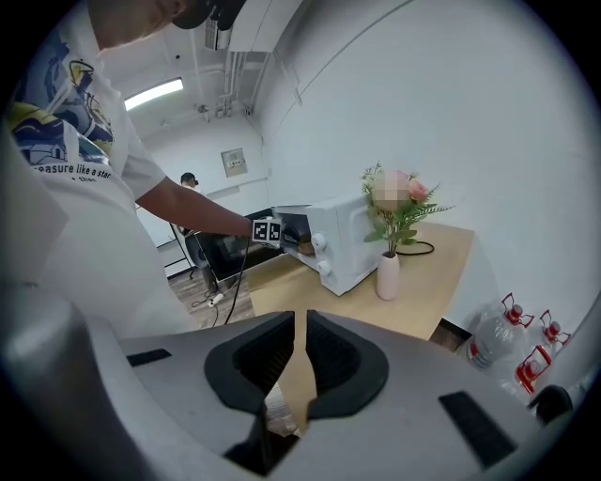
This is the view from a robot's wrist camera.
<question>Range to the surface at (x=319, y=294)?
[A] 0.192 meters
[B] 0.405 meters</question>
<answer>B</answer>
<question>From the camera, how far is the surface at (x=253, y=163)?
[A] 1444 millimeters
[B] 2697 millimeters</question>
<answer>B</answer>
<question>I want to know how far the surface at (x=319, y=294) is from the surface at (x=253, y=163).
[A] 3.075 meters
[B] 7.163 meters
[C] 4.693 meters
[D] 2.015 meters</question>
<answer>A</answer>
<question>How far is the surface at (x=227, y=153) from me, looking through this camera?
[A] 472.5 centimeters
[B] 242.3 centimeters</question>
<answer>B</answer>
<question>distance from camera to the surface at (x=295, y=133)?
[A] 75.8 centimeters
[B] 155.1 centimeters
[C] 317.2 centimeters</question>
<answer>B</answer>
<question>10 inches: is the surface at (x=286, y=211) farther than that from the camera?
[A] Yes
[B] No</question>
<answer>A</answer>
